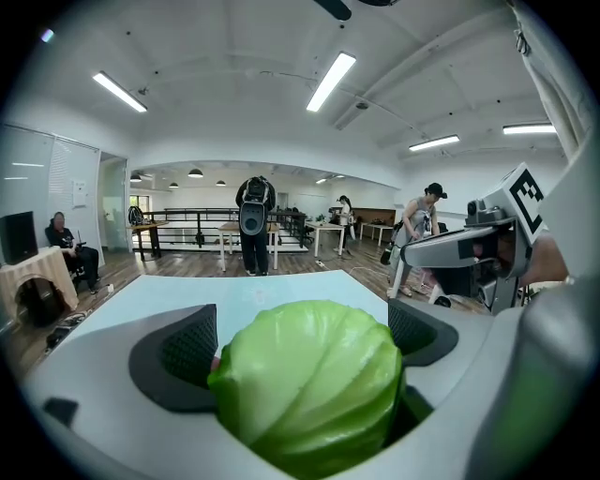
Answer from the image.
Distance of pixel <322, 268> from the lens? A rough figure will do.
2.7 metres
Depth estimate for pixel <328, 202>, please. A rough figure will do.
5.6 metres
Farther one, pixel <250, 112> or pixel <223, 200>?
pixel <223, 200>
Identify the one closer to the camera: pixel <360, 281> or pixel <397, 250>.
pixel <397, 250>
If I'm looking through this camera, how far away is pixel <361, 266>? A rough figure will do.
2.9 metres
